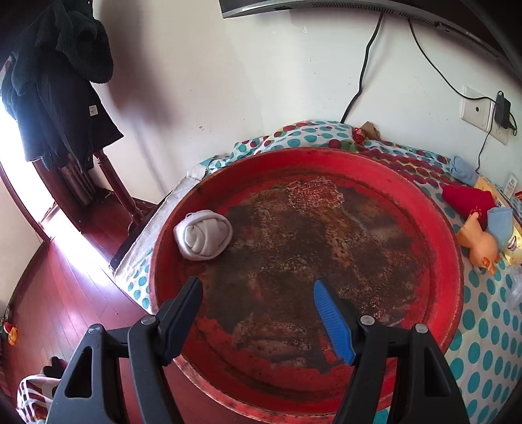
Operator: Before I do anything, I need to know how wide the rolled grey-white sock at pixel x=202, y=235 is. Report lengths in meters. Digits only.
Robot: 0.062
